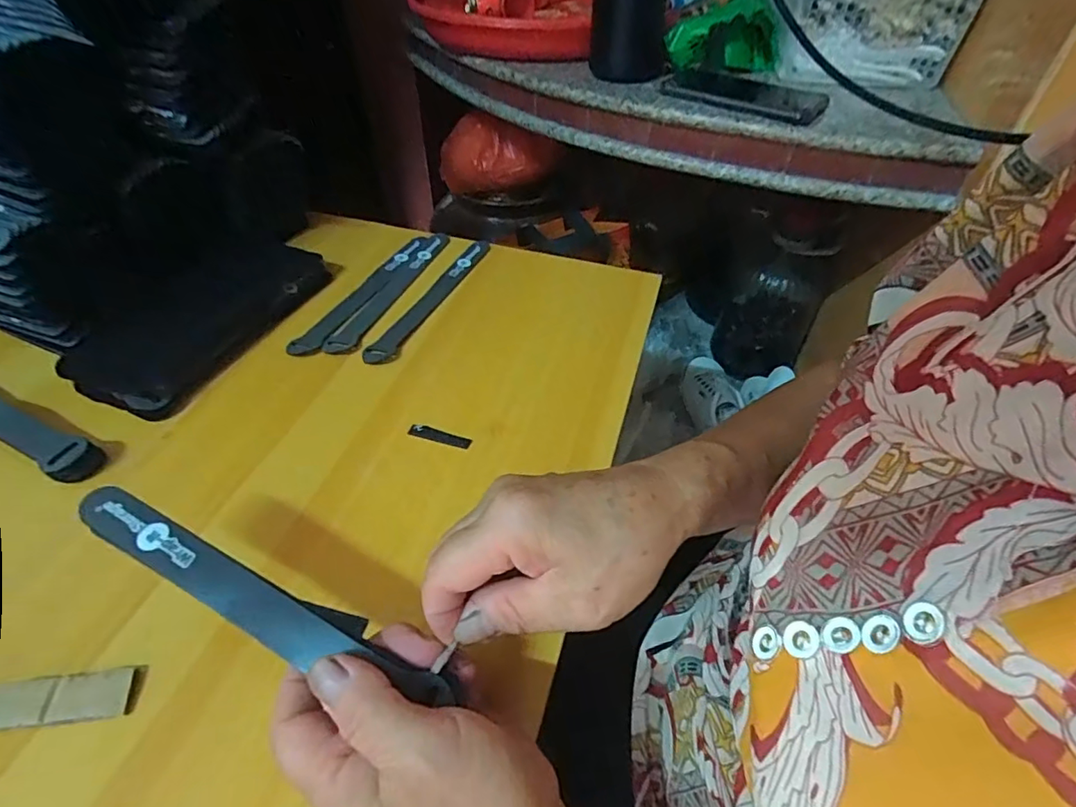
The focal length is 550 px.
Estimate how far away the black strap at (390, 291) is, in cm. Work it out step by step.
Endpoints: (331, 354), (448, 239)
Physical span ≈ 14.8 cm
Apparent span = √((448 − 331)² + (354 − 239)²) = 164 px
Distance = focal length × physical span / apparent span = 550 × 14.8 / 164 = 49.6 cm
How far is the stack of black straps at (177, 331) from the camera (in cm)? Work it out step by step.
Endpoints: (93, 399), (314, 253)
Physical span ≈ 20.9 cm
Apparent span = √((314 − 93)² + (399 − 253)²) = 265 px
Distance = focal length × physical span / apparent span = 550 × 20.9 / 265 = 43.4 cm
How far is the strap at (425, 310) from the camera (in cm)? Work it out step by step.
Endpoints: (368, 364), (490, 245)
Physical span ≈ 15.0 cm
Apparent span = √((490 − 368)² + (364 − 245)²) = 170 px
Distance = focal length × physical span / apparent span = 550 × 15.0 / 170 = 48.5 cm
